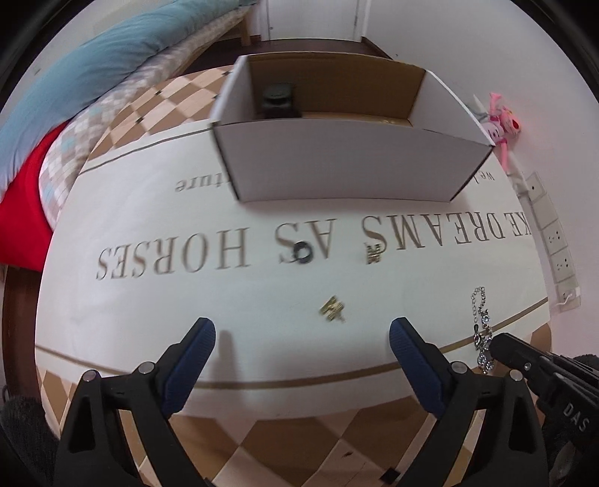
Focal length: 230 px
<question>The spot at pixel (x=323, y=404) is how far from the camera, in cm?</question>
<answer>11.1 cm</answer>
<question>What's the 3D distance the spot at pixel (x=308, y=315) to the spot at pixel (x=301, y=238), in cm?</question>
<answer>5.0 cm</answer>
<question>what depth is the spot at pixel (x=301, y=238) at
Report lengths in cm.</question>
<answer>15.0 cm</answer>
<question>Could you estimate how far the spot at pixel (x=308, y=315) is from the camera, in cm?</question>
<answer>13.1 cm</answer>
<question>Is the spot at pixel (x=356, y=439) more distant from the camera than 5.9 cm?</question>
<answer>Yes</answer>
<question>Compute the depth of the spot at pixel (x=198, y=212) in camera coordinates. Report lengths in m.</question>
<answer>0.158 m</answer>
